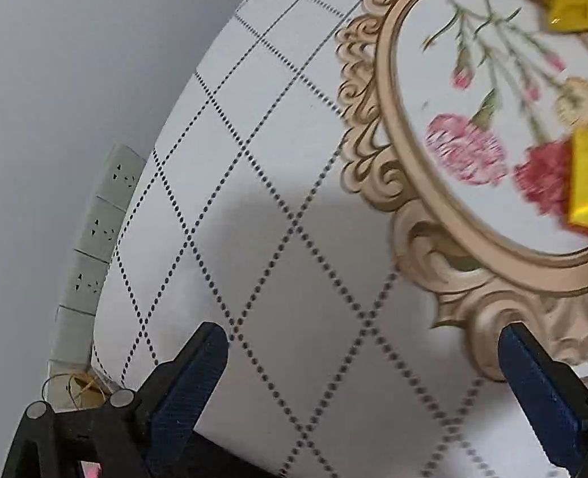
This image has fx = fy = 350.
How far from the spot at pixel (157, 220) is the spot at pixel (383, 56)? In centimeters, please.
16.4
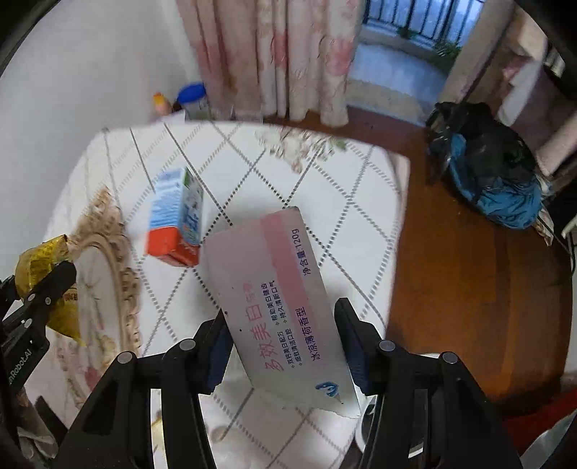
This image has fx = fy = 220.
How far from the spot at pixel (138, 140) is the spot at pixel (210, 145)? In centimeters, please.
15.0
